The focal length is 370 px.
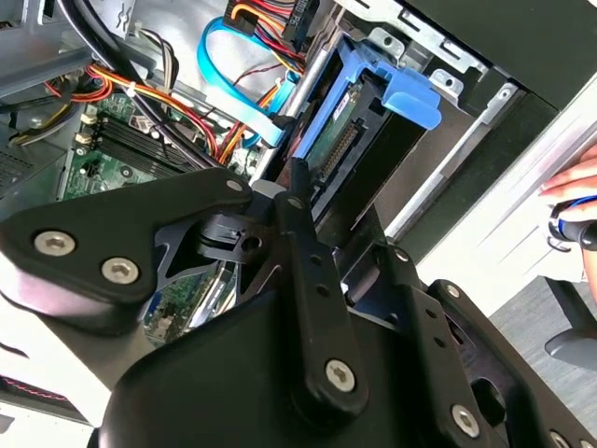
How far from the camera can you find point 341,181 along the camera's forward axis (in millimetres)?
136

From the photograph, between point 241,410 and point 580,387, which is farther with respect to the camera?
point 580,387

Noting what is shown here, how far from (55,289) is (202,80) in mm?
301

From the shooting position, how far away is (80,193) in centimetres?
37.1

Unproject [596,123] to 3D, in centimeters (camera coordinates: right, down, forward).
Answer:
(28.1, -9.2, 34.3)

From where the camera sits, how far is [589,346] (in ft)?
2.13

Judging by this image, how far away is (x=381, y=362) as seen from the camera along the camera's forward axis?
3.17 inches

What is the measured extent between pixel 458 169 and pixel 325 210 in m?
0.09

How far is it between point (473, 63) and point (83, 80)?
0.29 meters

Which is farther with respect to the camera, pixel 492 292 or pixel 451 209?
pixel 492 292

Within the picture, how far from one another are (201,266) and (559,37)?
6.49 inches

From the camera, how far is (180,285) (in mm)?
436

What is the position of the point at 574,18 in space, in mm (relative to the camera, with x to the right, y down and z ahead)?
(109, -80, 144)

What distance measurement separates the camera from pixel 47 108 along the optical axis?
0.32m

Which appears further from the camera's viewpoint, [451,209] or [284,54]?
[284,54]

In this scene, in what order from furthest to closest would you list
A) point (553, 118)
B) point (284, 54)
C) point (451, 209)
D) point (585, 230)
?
point (585, 230)
point (284, 54)
point (451, 209)
point (553, 118)

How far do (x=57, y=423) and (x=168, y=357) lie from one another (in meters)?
0.35

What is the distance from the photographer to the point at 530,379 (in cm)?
9.1

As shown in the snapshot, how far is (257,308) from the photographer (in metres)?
0.08

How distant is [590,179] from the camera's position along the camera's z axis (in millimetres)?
337

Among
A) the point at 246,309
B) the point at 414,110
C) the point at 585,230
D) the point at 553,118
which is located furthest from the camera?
the point at 585,230

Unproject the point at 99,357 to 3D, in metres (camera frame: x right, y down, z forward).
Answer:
(-0.034, 0.023, 0.063)

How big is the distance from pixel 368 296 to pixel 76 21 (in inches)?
8.21
